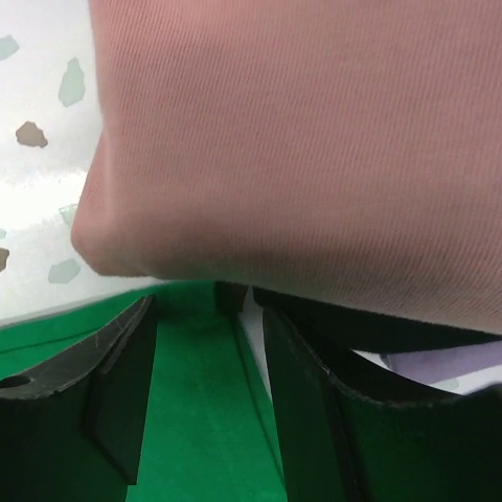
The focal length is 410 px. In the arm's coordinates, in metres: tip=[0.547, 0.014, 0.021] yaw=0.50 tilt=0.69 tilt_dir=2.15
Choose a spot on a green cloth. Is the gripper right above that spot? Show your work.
Green cloth: pixel (209, 441)
Spot straight below the gripper: (209, 303)
Offset right in the picture ≈ 0.000 m
Offset up in the picture ≈ -0.061 m
Picture right, in the arm's axes = (cos(yaw), sin(yaw)) = (cos(0.50), sin(0.50)) = (0.878, 0.479)
Picture up, in the arm's axes = (-sin(yaw), cos(yaw)) = (-0.479, 0.878)
Move = offset right · picture right + offset up · picture up = 0.000 · (0.878, 0.479) + (-0.061) · (-0.479, 0.878) = (0.029, -0.054) m
Goal = tip + move = (0.547, 0.014) + (0.029, -0.054) = (0.576, -0.040) m
Length of the move = √(0.029² + (-0.054)²) = 0.061 m
Lined up (within 0.02 m)? 0.061 ≥ 0.02, so no
